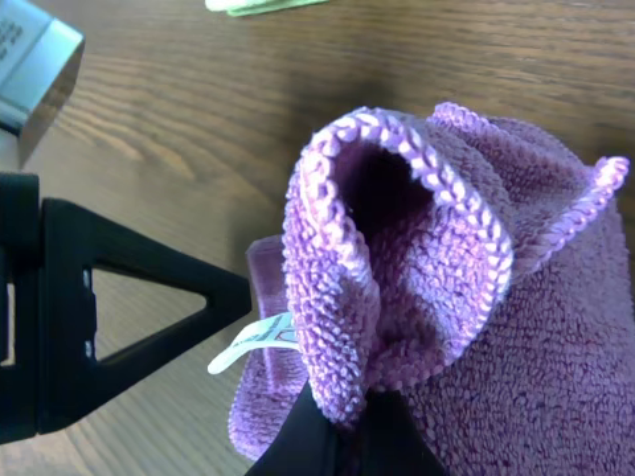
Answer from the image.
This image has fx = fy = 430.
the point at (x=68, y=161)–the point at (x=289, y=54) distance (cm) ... 22.0
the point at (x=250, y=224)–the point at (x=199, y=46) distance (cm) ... 16.4
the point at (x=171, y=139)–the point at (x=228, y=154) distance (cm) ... 6.0
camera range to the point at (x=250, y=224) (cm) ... 24.6
